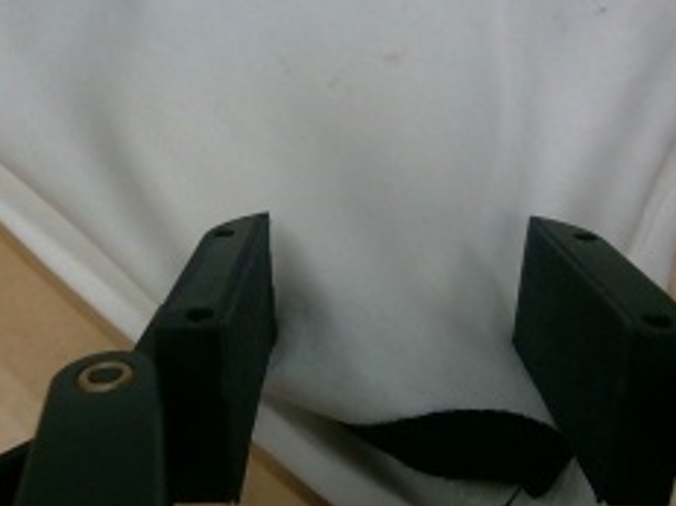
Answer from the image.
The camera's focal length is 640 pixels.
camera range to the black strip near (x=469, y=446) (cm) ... 9
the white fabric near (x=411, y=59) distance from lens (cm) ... 13
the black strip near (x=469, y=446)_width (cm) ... 1
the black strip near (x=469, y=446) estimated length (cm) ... 3
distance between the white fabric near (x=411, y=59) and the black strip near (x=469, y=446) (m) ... 0.08
